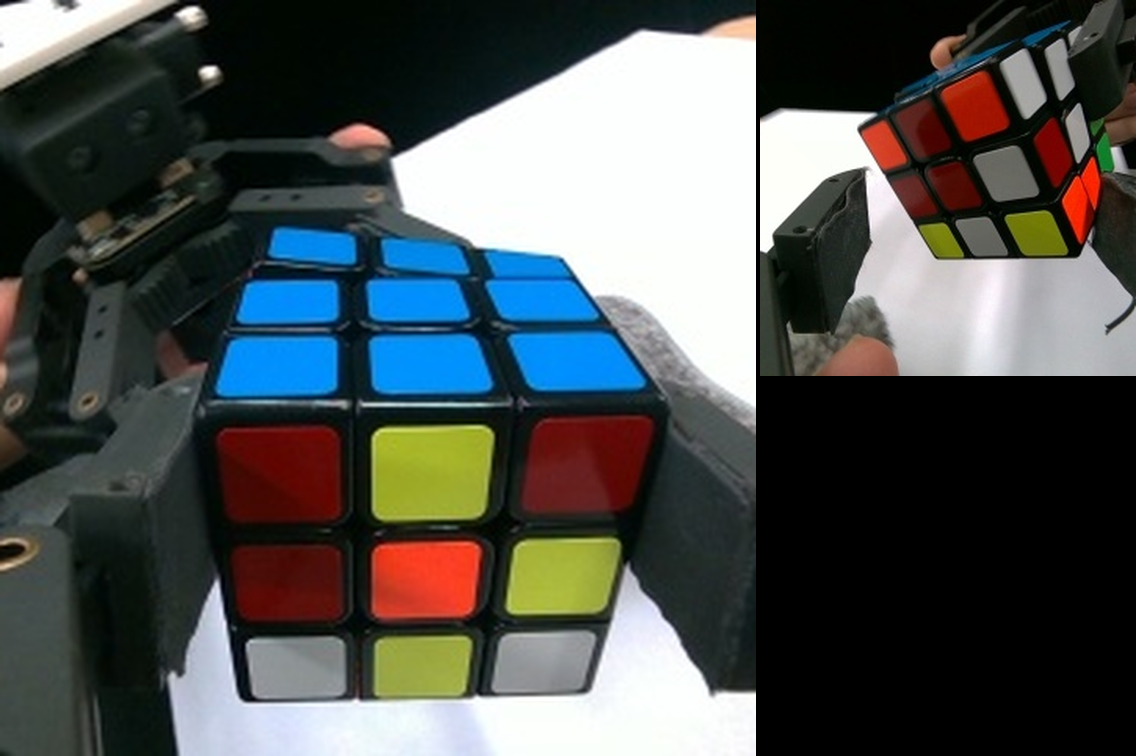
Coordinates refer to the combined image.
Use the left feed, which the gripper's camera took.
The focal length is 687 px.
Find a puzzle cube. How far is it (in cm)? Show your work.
Pixel: (427, 473)
Edge pixels: (202, 464), (650, 464)
Apparent span = 650 - 202 = 448 px
True span ≈ 5.3 cm
Distance from the camera = focal length * true span / apparent span = 687 * 5.3 / 448 = 8.1 cm
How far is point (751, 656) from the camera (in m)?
0.072
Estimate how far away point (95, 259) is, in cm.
18.2
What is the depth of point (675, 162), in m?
0.398
